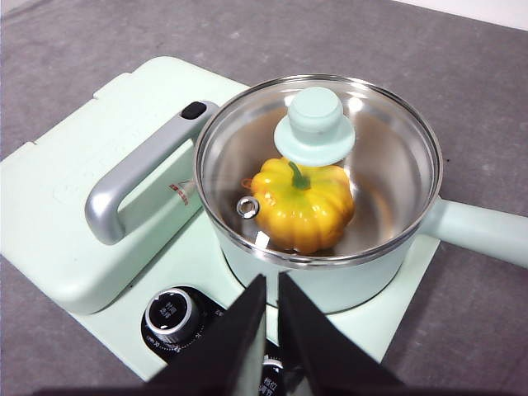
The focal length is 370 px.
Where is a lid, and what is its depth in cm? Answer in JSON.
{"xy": [391, 169], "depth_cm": 26.0}
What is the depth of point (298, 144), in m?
0.218
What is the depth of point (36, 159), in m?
0.340
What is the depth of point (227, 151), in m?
0.273
